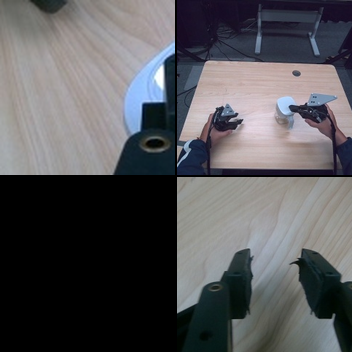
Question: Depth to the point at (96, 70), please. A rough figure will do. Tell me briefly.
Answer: Approximately 12 inches.

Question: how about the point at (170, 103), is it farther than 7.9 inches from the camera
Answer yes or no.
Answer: No.

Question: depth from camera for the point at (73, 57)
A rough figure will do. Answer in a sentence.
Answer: The camera is 12 inches from the point at (73, 57).

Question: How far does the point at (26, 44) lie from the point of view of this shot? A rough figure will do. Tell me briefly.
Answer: 13 inches or so.

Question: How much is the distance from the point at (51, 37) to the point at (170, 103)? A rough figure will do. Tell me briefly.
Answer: ~10 inches

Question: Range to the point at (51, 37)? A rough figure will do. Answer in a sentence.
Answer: That's 13 inches.

